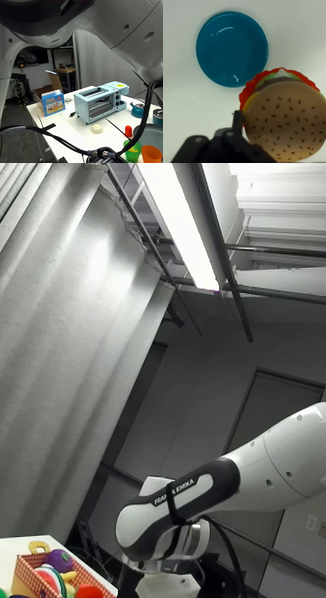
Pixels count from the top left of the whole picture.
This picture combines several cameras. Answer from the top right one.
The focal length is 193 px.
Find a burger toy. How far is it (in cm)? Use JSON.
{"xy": [285, 126], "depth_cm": 13.7}
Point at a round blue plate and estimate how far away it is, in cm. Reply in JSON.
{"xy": [232, 50], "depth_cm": 26.3}
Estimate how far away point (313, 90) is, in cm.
13.9
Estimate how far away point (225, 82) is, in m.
0.28
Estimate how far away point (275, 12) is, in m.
0.25
